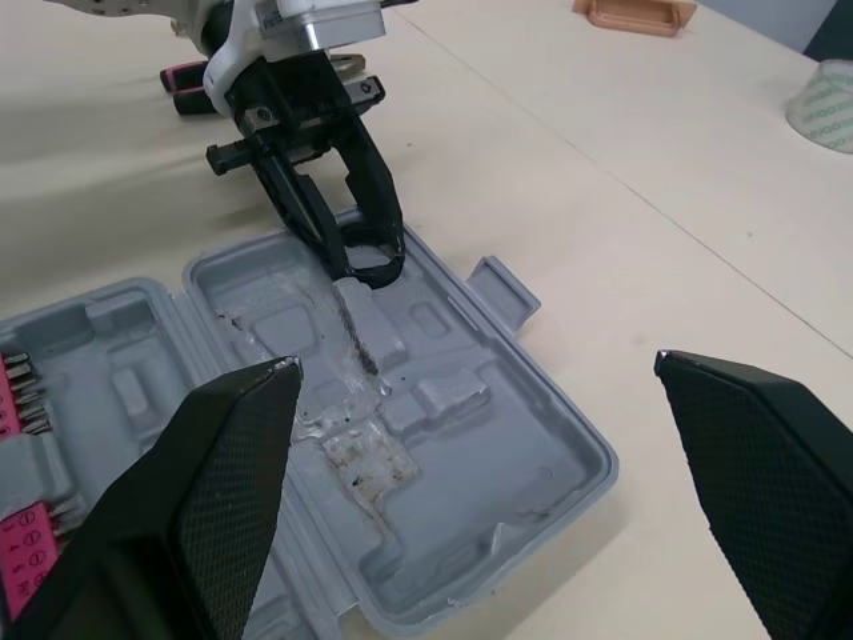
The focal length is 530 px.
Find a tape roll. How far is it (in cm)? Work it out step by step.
Position in the image: (819, 114)
Edges: (819, 66), (819, 143)
Size in pixels = 143 - 66 = 77 px
Physical size ≈ 6.7 cm
Distance = focal length * physical size / size in pixels = 530 * 6.7 / 77 = 46.1 cm
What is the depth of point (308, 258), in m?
0.29
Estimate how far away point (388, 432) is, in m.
0.23
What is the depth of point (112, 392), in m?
0.22
